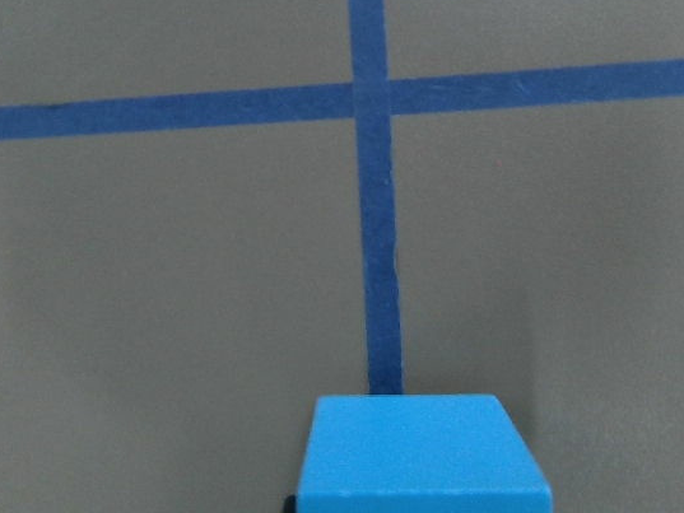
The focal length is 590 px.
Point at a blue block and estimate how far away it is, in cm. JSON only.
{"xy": [386, 455], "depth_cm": 12.0}
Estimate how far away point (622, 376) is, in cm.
16.6
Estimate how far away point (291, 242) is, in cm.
17.3
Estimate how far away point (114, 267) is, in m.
0.18
